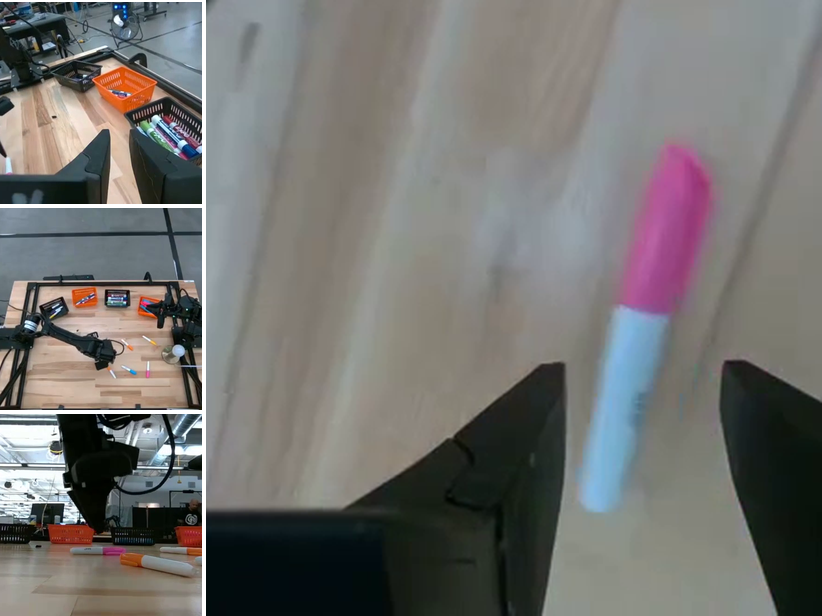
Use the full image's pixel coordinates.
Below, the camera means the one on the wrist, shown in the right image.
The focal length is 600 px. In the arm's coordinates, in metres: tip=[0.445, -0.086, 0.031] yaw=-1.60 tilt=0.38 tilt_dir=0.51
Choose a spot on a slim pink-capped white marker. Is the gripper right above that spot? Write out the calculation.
Slim pink-capped white marker: at (644, 320)
Going straight down, the gripper lands at: (667, 363)
Error right in the image ≈ -0.005 m
Error up in the image ≈ 0.011 m
Image right, in the arm's axes = (cos(yaw), sin(yaw)) = (cos(-1.60), sin(-1.60)) = (-0.029, -1.000)
Image up, in the arm's axes = (-sin(yaw), cos(yaw)) = (1.000, -0.029)
Move = error right × image right + error up × image up = -0.005 × (-0.029, -1.000) + 0.011 × (1.000, -0.029) = (0.011, 0.005) m
New position = tip + move = (0.445, -0.086) + (0.011, 0.005) = (0.456, -0.081) m
Length of the move = √(0.011² + 0.005²) = 0.012 m
Lined up (within 0.02 m)? 0.012 < 0.02, so yes
